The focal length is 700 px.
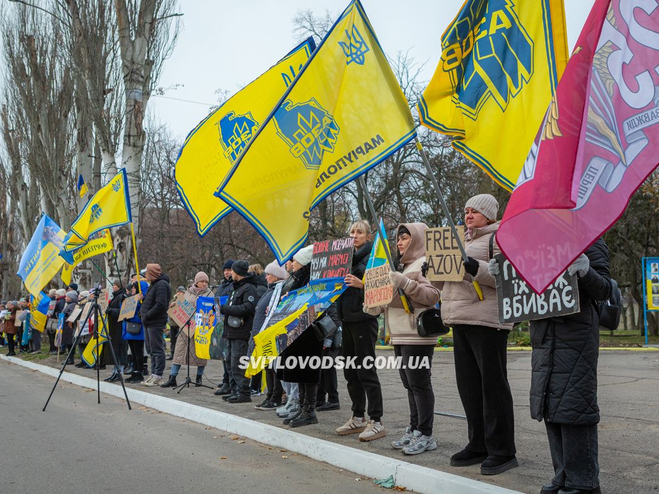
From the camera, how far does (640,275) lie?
3097 cm

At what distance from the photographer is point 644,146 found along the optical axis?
3591 mm

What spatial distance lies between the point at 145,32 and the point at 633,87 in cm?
1554

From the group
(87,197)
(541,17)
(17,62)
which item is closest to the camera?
(541,17)

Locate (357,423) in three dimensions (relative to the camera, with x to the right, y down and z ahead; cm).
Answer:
(29, 178, 705)

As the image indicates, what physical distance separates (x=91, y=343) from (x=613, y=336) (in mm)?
24080

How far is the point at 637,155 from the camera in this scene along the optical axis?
359cm

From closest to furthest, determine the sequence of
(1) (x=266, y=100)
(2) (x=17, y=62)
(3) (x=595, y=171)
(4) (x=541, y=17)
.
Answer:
(3) (x=595, y=171) → (4) (x=541, y=17) → (1) (x=266, y=100) → (2) (x=17, y=62)

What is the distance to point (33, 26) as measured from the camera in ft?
85.8

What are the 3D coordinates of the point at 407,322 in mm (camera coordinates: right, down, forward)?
(704, 679, 6302)

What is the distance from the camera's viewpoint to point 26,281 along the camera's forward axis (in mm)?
16002

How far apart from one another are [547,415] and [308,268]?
413cm

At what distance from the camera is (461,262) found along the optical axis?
532 centimetres

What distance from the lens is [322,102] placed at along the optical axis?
626 cm

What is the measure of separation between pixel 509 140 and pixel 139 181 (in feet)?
41.5

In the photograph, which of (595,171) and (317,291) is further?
(317,291)

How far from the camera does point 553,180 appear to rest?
3.69 m

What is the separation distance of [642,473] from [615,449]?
843 millimetres

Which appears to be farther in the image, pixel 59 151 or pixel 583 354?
pixel 59 151

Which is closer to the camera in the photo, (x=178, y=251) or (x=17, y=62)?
(x=17, y=62)

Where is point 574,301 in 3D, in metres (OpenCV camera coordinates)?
(1.47, 0.33, 4.21)

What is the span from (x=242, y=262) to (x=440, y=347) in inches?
508

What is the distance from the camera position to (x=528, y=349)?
67.9 feet
